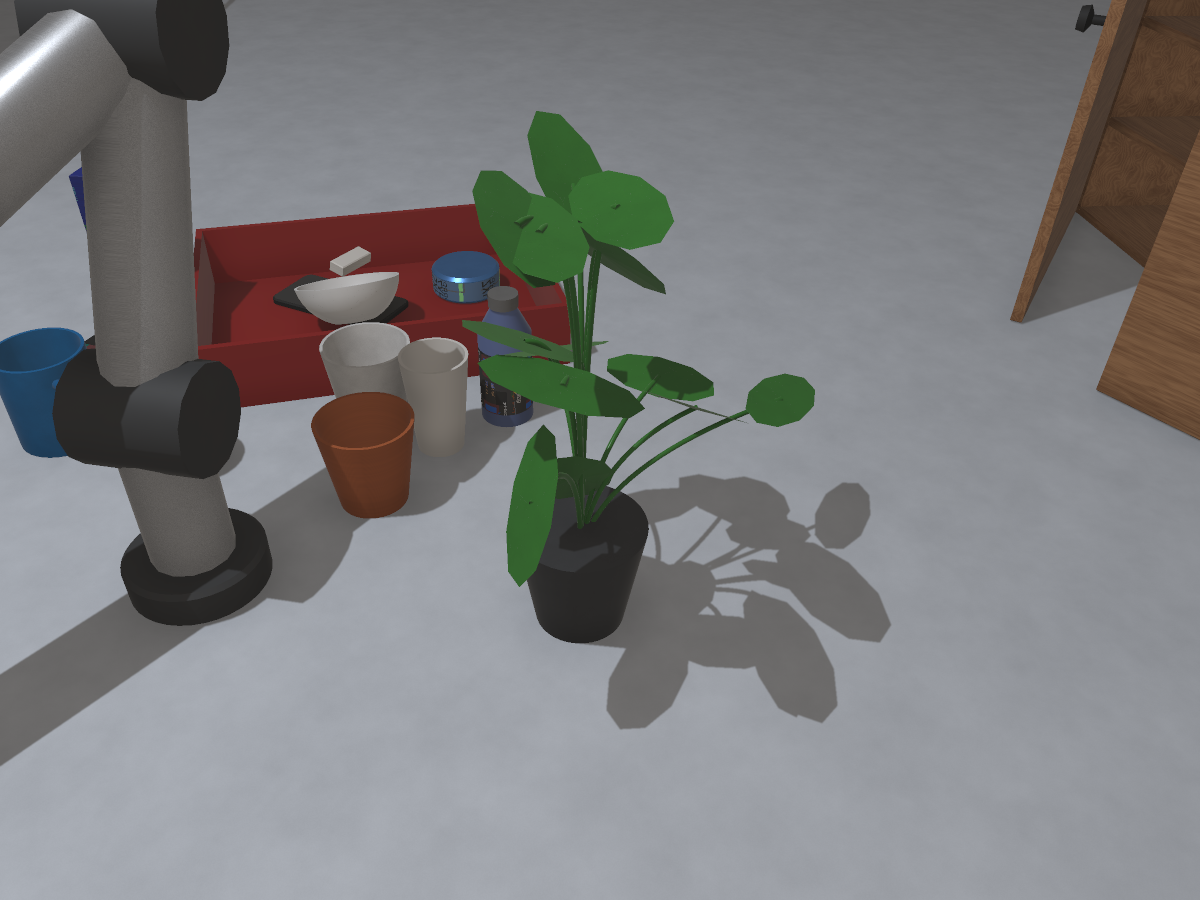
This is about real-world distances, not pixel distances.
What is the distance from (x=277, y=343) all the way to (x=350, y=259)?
230mm

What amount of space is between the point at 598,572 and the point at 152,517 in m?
0.342

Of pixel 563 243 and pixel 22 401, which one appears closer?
pixel 563 243

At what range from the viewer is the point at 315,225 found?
122.5 centimetres

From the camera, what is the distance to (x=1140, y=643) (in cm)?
78.3

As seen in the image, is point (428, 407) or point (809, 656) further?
point (428, 407)

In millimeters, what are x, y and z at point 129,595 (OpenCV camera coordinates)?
(-379, 117, 775)

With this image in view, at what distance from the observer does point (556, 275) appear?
468mm

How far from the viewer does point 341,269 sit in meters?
1.167

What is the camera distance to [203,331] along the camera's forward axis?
41.92 inches

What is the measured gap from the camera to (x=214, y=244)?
3.948ft

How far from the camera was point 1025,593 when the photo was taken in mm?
826

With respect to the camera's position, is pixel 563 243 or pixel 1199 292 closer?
pixel 563 243

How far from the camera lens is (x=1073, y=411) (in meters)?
1.051

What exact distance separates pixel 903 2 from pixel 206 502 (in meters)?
2.530

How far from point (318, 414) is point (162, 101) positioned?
0.995 ft

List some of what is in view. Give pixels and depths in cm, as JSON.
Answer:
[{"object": "block", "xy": [350, 261], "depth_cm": 117.6}]

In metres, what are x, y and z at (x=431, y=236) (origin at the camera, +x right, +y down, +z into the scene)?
(-0.224, -0.283, 1.278)
